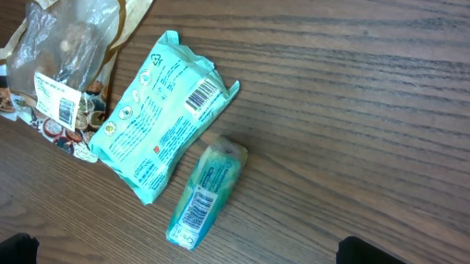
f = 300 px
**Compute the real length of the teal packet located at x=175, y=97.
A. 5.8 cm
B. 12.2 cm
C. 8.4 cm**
B

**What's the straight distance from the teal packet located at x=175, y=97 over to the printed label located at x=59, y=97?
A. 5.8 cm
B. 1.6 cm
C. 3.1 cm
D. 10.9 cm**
D

